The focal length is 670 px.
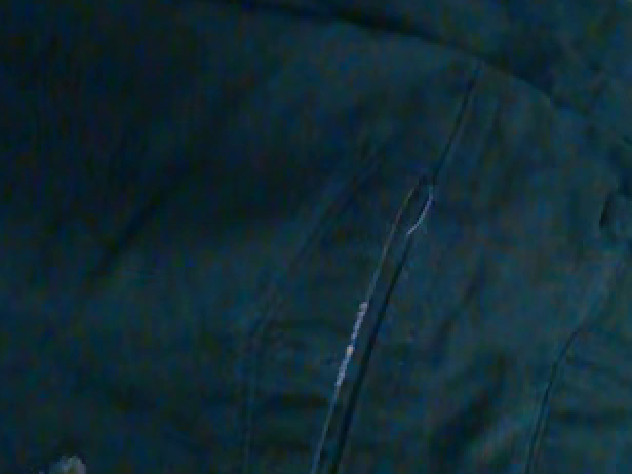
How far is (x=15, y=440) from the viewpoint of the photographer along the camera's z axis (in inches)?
7.50

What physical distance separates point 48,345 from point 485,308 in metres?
0.121

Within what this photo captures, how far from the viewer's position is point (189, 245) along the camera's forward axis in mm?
198

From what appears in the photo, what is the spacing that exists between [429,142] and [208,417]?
10.1 centimetres

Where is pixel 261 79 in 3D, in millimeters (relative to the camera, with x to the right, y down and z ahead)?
(-16, -48, 207)

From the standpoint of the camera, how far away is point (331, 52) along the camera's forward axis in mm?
208

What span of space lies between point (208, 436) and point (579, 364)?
0.107 meters

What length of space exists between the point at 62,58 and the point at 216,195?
0.064 meters

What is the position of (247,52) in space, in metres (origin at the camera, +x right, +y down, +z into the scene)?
(-0.020, -0.056, 0.210)

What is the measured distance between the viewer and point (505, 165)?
19.6cm

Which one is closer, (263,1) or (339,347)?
(339,347)

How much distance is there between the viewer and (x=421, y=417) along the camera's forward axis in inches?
7.36

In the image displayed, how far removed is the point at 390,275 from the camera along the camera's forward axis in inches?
7.56

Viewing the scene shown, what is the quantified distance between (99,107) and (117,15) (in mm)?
31

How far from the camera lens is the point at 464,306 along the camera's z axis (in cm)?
19.0

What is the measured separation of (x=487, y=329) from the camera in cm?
18.9

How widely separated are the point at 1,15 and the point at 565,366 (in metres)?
0.199

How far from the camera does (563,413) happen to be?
0.185 metres

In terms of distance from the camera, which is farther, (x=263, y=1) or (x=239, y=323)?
(x=263, y=1)

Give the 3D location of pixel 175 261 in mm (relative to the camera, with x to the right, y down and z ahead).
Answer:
(-39, 7, 197)
